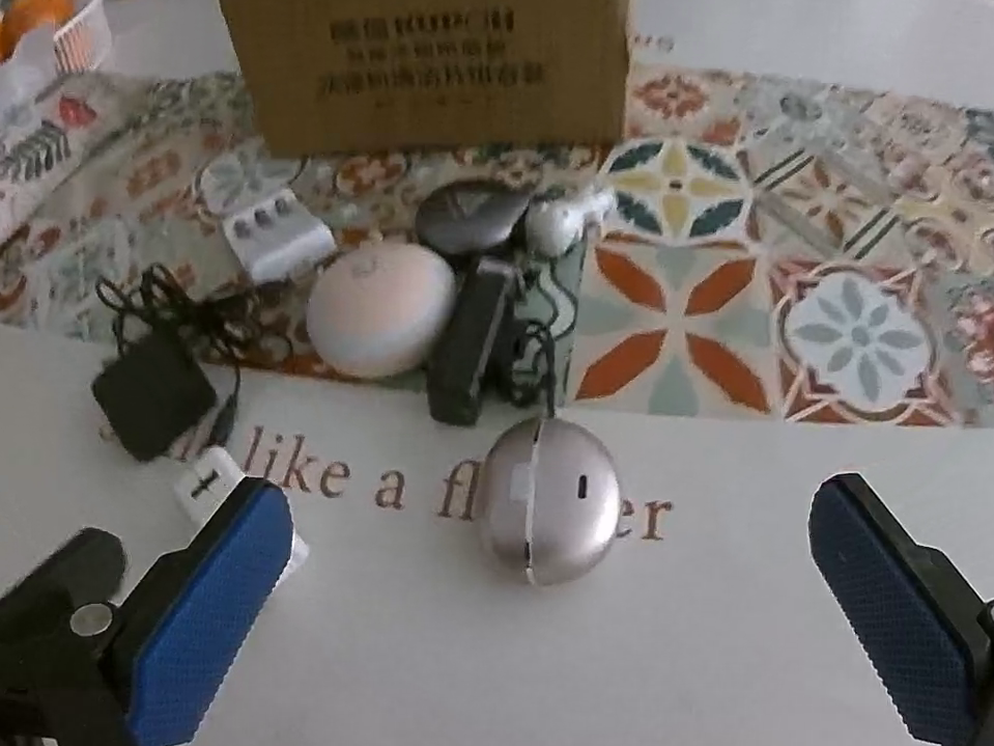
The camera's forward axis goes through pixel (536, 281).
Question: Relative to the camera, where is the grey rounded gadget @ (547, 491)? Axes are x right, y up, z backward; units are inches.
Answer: (0.0, -2.6, -8.3)

